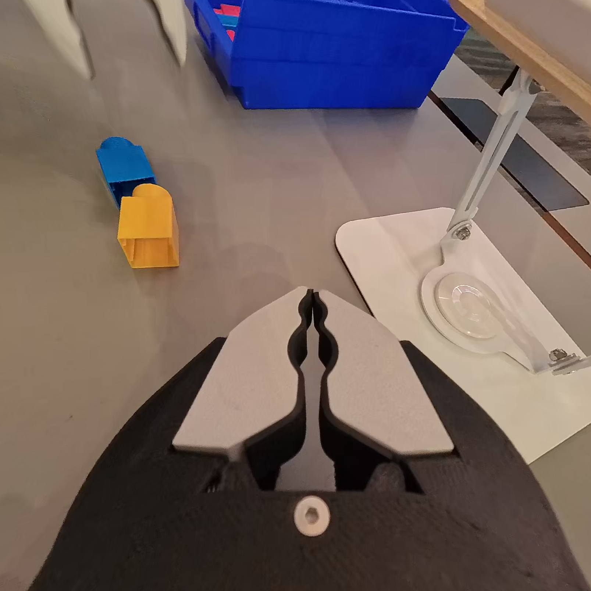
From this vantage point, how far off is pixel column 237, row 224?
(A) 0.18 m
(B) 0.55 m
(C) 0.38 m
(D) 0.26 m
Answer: D
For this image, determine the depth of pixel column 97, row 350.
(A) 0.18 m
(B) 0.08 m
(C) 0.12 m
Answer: A
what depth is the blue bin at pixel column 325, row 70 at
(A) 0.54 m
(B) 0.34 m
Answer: B
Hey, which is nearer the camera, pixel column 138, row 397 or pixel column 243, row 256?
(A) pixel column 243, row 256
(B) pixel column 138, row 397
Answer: B
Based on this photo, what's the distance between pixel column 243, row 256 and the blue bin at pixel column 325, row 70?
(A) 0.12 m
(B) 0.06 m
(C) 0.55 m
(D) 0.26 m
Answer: D
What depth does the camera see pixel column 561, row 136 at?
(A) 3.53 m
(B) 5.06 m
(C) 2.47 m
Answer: C
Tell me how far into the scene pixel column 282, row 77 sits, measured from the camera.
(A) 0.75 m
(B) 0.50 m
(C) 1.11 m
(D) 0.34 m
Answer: D
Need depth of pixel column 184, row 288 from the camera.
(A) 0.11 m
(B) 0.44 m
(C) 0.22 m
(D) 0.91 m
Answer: C
